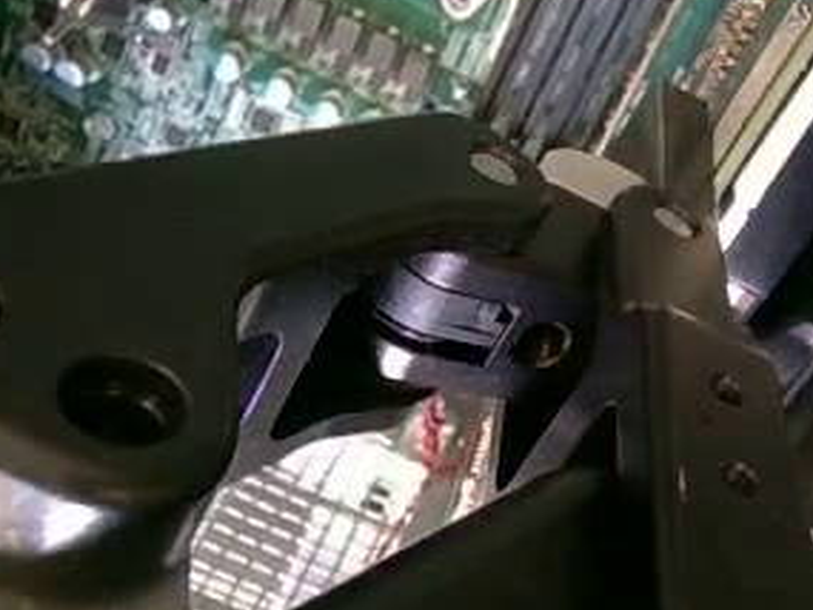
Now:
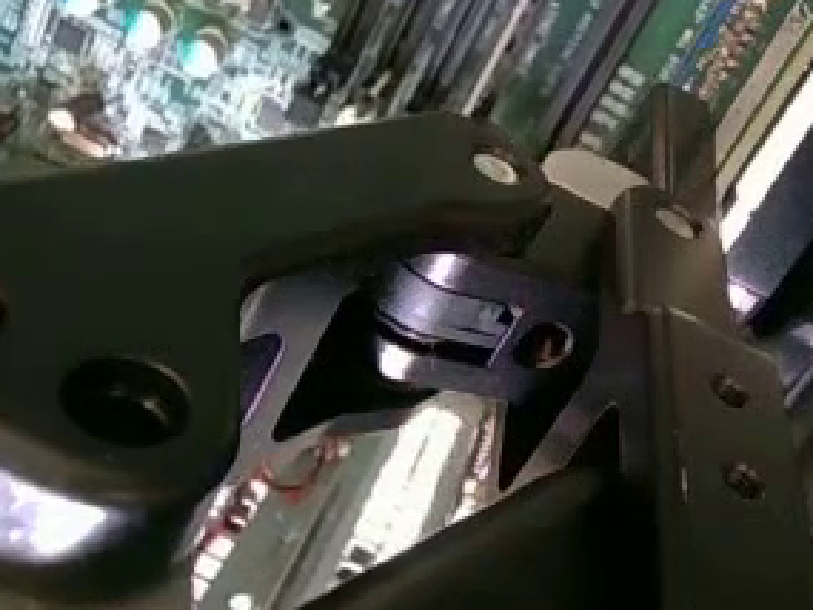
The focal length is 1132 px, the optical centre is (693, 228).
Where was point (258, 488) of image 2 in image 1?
[422, 470]
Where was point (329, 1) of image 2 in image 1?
[466, 87]
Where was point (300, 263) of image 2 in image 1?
on the gripper
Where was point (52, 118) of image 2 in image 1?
hidden
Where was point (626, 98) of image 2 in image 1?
hidden
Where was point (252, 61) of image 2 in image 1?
hidden
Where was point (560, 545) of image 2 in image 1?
on the gripper
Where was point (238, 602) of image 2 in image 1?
hidden
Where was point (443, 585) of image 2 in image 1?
on the gripper
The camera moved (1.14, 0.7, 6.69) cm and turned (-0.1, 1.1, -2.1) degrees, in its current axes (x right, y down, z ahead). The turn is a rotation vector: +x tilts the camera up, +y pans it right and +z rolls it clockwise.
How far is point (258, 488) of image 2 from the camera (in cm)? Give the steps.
In image 1: (422, 470)
Lens distortion: small
With the camera's turn undone = (422, 470) rotated by (0.1, -1.1, 2.1) degrees = (390, 459)
Disparity in x = 390 − 258 = 132 px
Pixels from centre = 390 − 693 = -303 px
Depth = (focal length × move right − pixels from centre × move ahead) / disparity = (1132 × 1.14 − (-303) × 6.69) / 132 = (1290.48 − (-2027.07)) / 132 = 3317.55 / 132 = 25.1 cm
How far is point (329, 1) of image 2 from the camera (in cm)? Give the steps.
In image 1: (466, 87)
Lens distortion: small
With the camera's turn undone = (466, 87) rotated by (0.1, -1.1, 2.1) degrees = (449, 76)
Disparity in x = 449 − 329 = 120 px
Pixels from centre = 449 − 693 = -244 px
Depth = (focal length × move right − pixels from centre × move ahead) / disparity = (1132 × 1.14 − (-244) × 6.69) / 120 = (1290.48 − (-1632.36)) / 120 = 2922.84 / 120 = 24.4 cm
